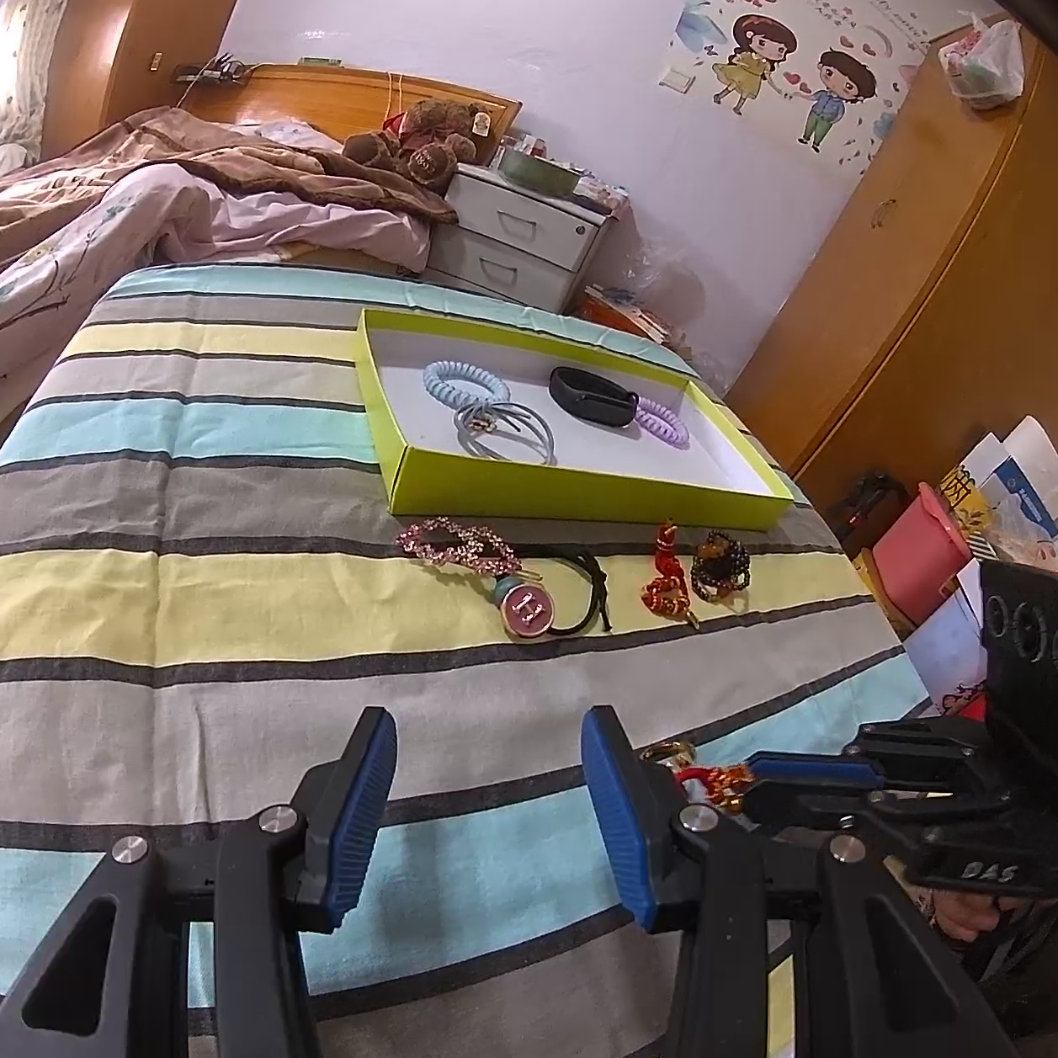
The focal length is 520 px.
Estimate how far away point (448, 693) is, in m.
0.172
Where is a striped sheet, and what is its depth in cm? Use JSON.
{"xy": [178, 598], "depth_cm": 15.4}
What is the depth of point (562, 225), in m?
1.027
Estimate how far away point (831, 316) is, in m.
0.959
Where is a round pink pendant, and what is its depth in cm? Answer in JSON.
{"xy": [529, 609], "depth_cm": 19.6}
